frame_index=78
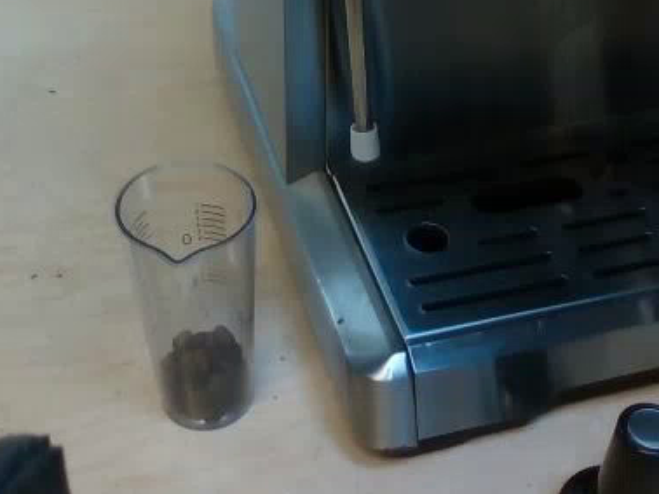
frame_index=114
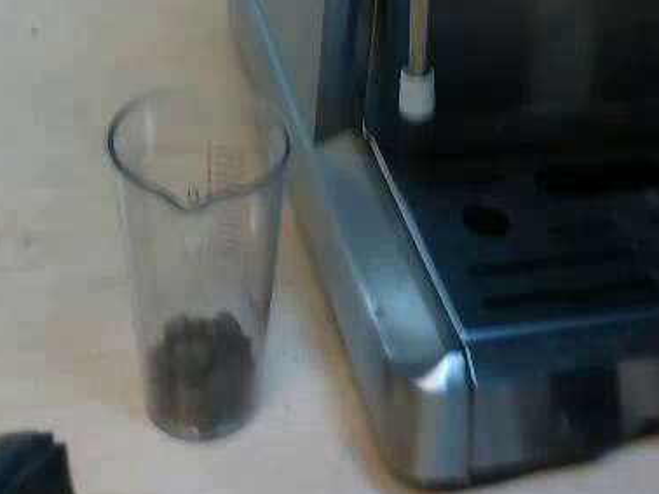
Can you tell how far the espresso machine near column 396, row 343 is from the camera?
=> 33.6 cm
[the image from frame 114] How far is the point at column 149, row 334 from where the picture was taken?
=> 33.7 cm
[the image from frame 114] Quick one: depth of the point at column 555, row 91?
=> 42.6 cm
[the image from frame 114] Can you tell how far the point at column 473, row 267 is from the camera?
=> 35.9 cm
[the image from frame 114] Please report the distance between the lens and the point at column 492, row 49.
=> 40.4 cm
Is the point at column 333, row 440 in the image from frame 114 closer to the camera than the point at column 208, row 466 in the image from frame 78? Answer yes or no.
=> Yes
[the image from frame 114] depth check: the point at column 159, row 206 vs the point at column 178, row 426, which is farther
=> The point at column 178, row 426
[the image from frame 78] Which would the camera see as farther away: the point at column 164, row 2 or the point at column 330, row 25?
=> The point at column 164, row 2
